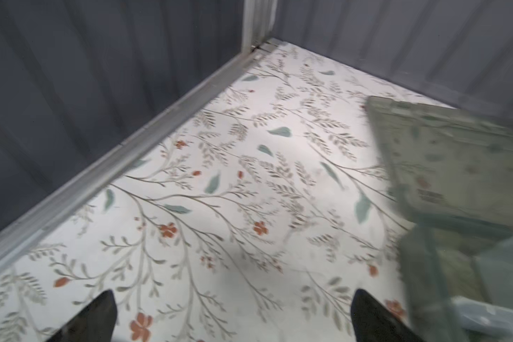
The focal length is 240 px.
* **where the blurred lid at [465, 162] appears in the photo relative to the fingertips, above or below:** above
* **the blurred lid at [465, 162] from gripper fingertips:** 359 mm
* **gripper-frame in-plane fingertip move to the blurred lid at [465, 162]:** 292 mm right and 39 mm down
